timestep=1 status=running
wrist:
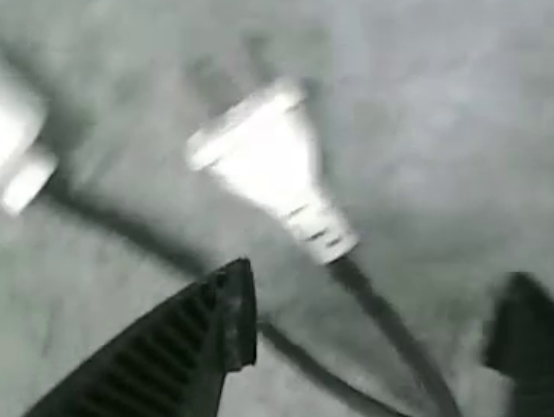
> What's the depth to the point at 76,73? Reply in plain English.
The camera's distance to the point at 76,73 comes out to 5.7 inches.
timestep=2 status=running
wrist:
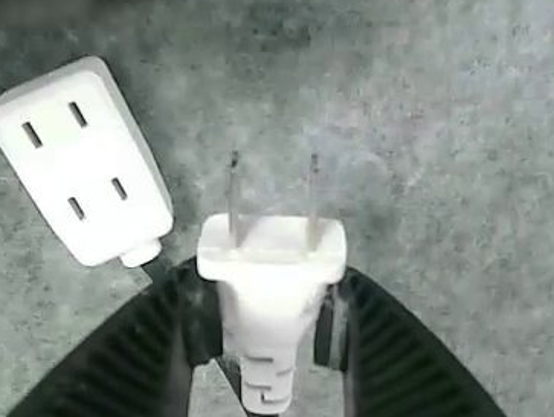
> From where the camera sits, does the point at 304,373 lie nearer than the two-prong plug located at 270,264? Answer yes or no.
No
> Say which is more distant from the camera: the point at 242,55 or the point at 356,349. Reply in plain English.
Of the point at 242,55 and the point at 356,349, the one with the larger depth is the point at 242,55.
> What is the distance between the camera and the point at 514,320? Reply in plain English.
The camera's distance to the point at 514,320 comes out to 9.5 inches.
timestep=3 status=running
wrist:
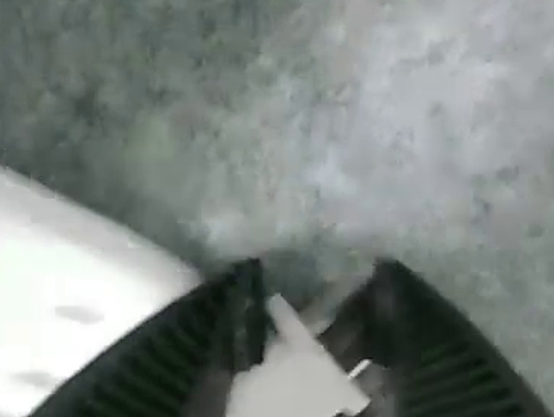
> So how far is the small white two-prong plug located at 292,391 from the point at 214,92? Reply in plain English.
The vector from the small white two-prong plug located at 292,391 to the point at 214,92 has a length of 2.2 inches.
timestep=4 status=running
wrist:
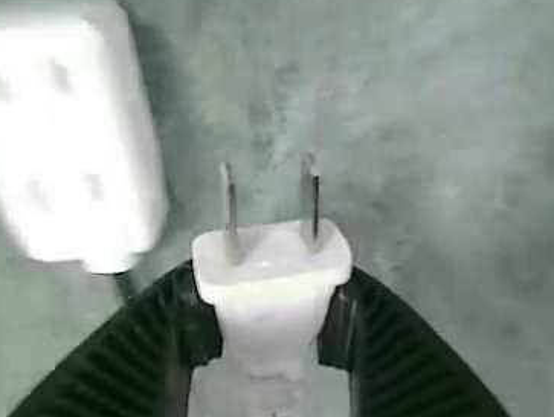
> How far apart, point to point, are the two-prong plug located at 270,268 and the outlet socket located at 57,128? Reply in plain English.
The actual distance between the two-prong plug located at 270,268 and the outlet socket located at 57,128 is close to 2.3 inches.
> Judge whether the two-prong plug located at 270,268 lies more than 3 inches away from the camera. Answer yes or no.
Yes
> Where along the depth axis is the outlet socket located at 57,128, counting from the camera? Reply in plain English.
From where the picture was taken, the outlet socket located at 57,128 is about 5.7 inches away.
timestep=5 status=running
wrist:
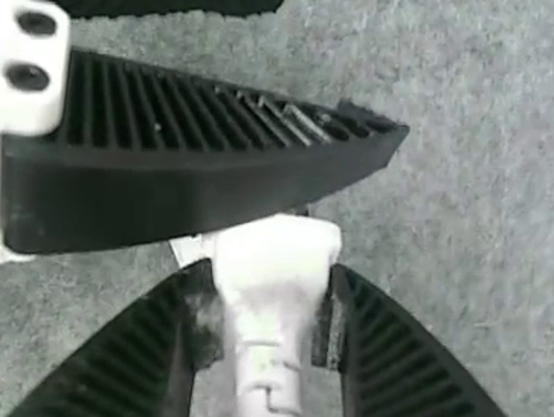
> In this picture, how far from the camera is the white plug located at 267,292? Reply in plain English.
From the viewpoint of this photo, the white plug located at 267,292 is 4.9 inches away.
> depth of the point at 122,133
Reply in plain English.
In this image, the depth of the point at 122,133 is roughly 4.0 inches.
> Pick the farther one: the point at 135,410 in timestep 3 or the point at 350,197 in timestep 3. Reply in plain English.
As for the point at 135,410 in timestep 3 and the point at 350,197 in timestep 3, the farther away is the point at 350,197 in timestep 3.
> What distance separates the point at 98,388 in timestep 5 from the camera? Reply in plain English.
The distance from the camera to the point at 98,388 in timestep 5 is 3.8 inches.
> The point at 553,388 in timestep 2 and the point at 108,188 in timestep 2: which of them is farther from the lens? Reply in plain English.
Of the two, the point at 553,388 in timestep 2 and the point at 108,188 in timestep 2, the farther is the point at 553,388 in timestep 2.
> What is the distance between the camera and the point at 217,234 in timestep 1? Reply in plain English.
The z-distance from the camera to the point at 217,234 in timestep 1 is 6.3 inches.
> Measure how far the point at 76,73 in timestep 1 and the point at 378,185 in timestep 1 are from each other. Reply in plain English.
As the crow flies, the point at 76,73 in timestep 1 to the point at 378,185 in timestep 1 is 2.8 inches.
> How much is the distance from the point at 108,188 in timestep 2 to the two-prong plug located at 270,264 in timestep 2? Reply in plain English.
From the point at 108,188 in timestep 2 to the two-prong plug located at 270,264 in timestep 2 it is 3.1 inches.
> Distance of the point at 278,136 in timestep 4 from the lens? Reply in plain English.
The scene depth at the point at 278,136 in timestep 4 is 6.4 inches.
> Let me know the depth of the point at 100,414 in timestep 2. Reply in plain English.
The point at 100,414 in timestep 2 sits 3.7 inches from the camera.
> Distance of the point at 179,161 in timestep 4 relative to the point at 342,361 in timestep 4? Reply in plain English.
The direct distance between the point at 342,361 in timestep 4 and the point at 179,161 in timestep 4 works out to 2.7 inches.
